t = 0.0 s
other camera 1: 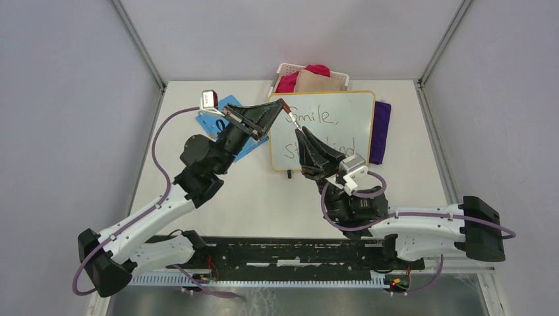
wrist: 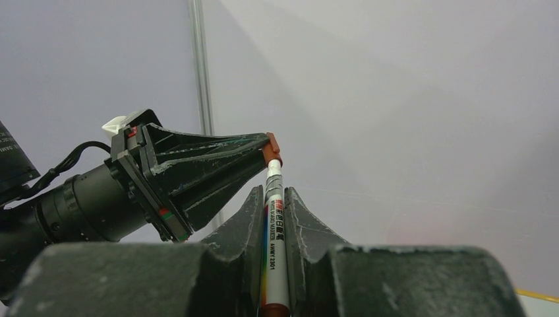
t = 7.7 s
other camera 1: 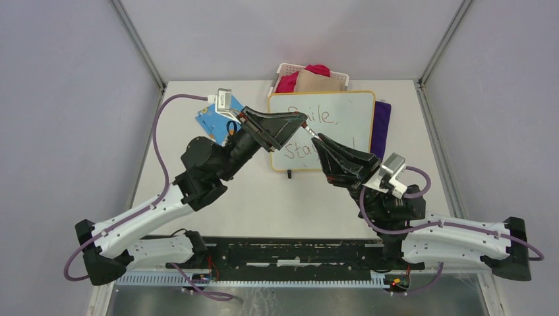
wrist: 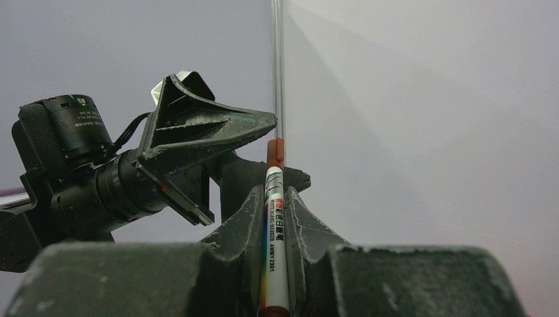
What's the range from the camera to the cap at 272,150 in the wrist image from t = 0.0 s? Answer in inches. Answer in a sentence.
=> The z-distance from the camera to the cap at 272,150 in the wrist image from t = 0.0 s is 7.9 in.
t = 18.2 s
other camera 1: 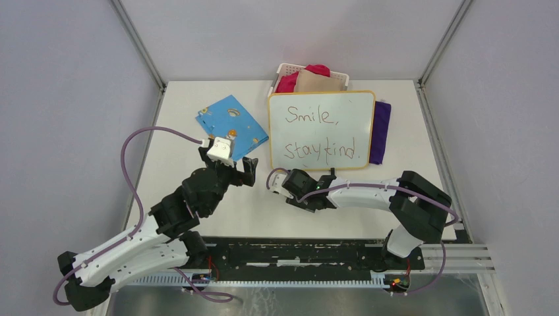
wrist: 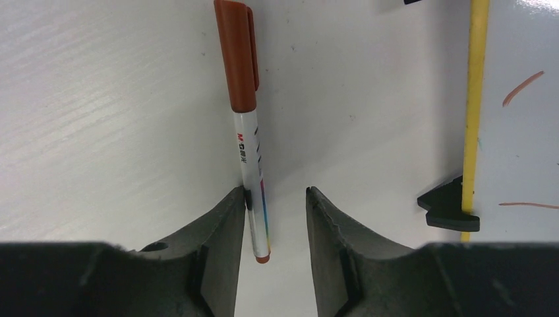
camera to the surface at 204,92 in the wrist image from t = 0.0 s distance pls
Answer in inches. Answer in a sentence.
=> From the lens, the surface at 204,92 in the wrist image from t = 0.0 s is about 34.5 in away.
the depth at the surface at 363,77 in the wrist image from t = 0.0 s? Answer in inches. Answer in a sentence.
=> The surface at 363,77 in the wrist image from t = 0.0 s has a depth from the camera of 26.3 in.
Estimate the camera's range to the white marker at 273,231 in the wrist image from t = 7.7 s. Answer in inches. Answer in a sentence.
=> Along the camera's viewing axis, the white marker at 273,231 in the wrist image from t = 7.7 s is 4.4 in out.
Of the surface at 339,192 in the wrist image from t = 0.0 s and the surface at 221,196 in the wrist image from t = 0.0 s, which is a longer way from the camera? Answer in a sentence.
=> Ranking the surface at 339,192 in the wrist image from t = 0.0 s and the surface at 221,196 in the wrist image from t = 0.0 s by depth, the farther comes out as the surface at 339,192 in the wrist image from t = 0.0 s.
